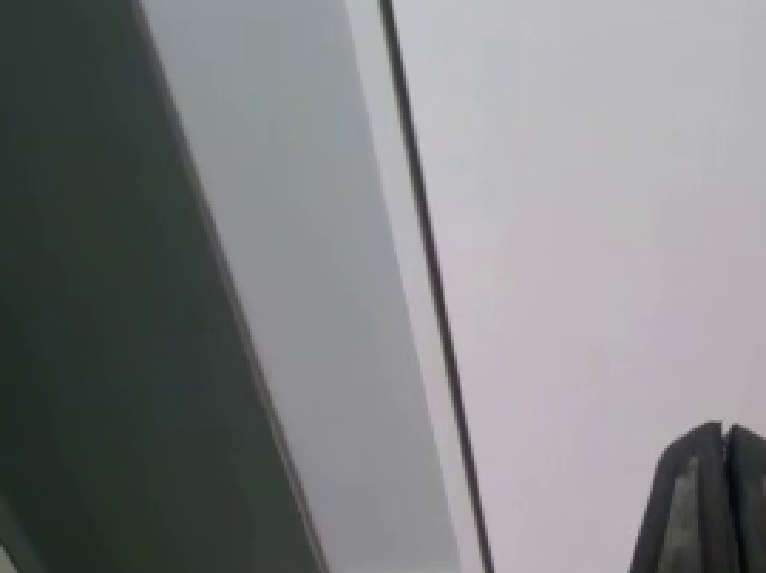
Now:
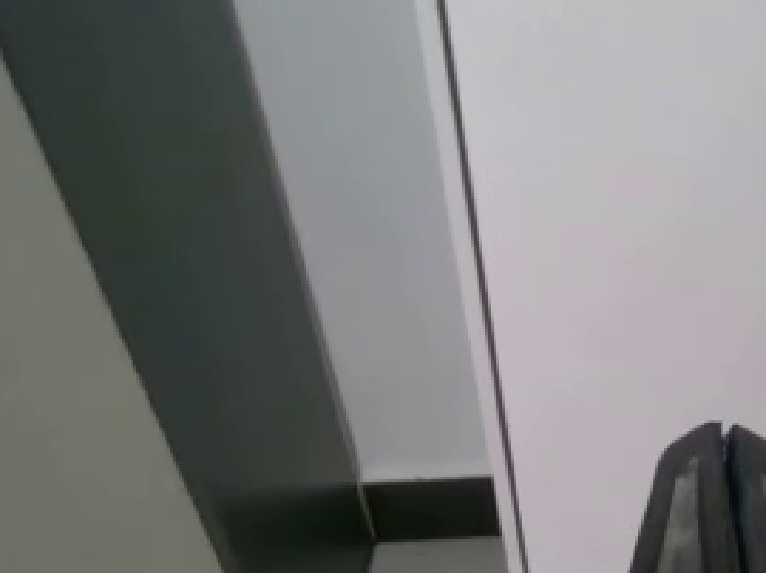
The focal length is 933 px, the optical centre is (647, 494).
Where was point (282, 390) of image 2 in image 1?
[232, 516]
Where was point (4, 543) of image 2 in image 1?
out of view
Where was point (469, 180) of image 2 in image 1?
[457, 327]
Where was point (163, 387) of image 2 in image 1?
[60, 569]
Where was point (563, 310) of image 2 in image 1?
[580, 480]
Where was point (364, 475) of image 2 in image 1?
out of view
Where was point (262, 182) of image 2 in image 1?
[206, 269]
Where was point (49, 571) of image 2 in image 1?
out of view
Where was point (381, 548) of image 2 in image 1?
out of view
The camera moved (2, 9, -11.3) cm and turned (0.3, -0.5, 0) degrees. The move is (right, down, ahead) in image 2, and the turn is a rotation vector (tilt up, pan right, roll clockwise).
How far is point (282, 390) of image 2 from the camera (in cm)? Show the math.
In image 1: (232, 516)
Lens distortion: small
With the camera's turn undone = (232, 516) rotated by (-0.3, 0.5, 0) degrees = (242, 521)
Parallax in y = 521 − 390 = 131 px
Pixels from centre = 521 − 494 = 27 px
Depth = (focal length × move down − pixels from centre × move ahead) / parallax = (933 × 9 − 27 × (-11.3)) / 131 = (8397 − (-305.1)) / 131 = 8702.1 / 131 = 66.4 cm
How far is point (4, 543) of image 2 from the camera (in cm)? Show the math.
In image 1: out of view, so can't triangulate
Depth ≈ 54.6 cm
